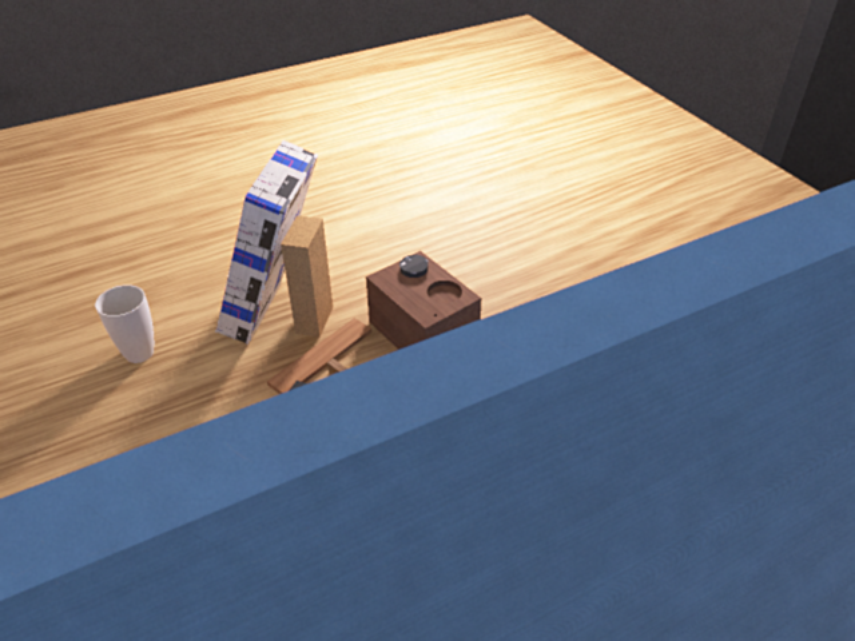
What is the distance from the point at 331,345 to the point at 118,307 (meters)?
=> 0.255 m.
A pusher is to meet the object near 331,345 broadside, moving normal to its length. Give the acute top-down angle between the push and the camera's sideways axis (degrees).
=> 41 deg.
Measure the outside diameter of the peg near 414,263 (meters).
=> 0.035 m.
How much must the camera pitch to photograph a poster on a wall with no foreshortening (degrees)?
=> 43 deg.
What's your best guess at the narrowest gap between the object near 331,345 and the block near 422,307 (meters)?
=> 0.008 m.
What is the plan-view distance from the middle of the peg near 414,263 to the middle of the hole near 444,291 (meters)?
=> 0.056 m.
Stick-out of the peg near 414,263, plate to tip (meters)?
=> 0.009 m.
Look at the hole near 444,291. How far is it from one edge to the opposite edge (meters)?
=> 0.042 m.
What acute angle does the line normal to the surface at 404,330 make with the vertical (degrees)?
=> 90 deg.
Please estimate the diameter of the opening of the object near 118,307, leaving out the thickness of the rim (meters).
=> 0.052 m.
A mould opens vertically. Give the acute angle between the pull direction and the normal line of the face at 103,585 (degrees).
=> 90 deg.
